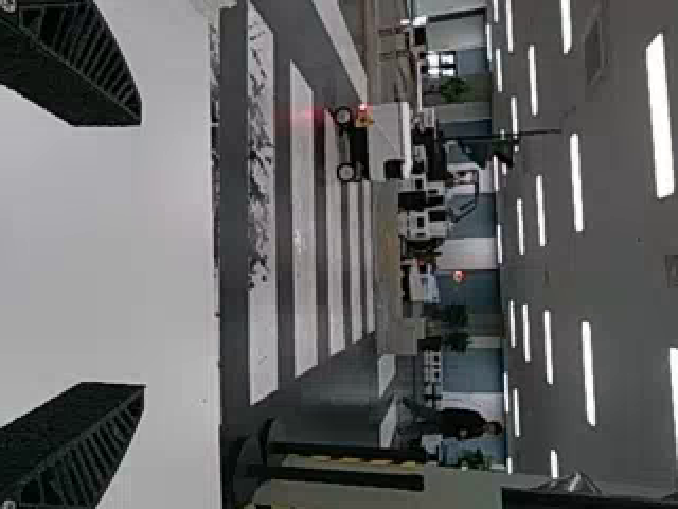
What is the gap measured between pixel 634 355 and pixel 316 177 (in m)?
3.352

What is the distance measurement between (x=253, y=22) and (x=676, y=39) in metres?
3.066

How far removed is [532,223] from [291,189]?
7020 mm

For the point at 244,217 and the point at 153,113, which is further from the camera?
the point at 244,217

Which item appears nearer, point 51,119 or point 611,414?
point 51,119

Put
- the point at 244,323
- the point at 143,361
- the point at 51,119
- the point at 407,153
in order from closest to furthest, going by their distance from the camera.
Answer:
the point at 51,119 < the point at 143,361 < the point at 244,323 < the point at 407,153

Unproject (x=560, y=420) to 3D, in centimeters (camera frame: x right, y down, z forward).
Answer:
(340.6, 257.1, 724.5)

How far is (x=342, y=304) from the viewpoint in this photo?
14.915ft

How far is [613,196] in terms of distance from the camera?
4.812m

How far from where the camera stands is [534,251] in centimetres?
889.5

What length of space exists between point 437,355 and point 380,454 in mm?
11060

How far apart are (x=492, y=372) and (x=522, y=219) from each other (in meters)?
4.822

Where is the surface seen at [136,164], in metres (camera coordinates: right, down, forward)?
(-0.199, -0.089, 0.442)

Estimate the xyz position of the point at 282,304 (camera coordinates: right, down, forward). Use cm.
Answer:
(-36.4, 32.1, 295.3)

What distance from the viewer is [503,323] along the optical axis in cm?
1249.8

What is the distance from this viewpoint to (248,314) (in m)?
2.440

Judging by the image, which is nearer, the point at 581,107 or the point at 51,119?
the point at 51,119

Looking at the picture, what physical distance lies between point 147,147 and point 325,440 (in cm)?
373.1

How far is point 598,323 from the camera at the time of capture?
17.714ft

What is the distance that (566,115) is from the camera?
6.351m

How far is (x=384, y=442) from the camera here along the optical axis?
22.614ft

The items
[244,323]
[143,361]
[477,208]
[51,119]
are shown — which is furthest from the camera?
[477,208]

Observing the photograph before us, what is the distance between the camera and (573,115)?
6.075m
